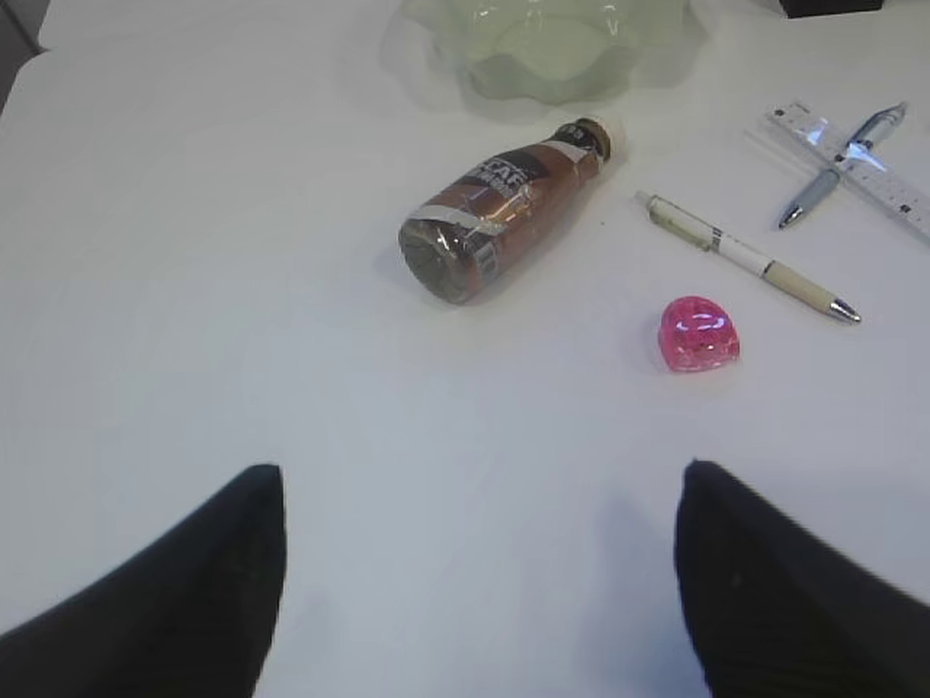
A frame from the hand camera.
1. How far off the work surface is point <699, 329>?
approximately 1.7 cm
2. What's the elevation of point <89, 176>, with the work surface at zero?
approximately 0.0 cm
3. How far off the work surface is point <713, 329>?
approximately 1.8 cm
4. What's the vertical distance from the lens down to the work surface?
approximately 33.7 cm
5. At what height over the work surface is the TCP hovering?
approximately 22.2 cm
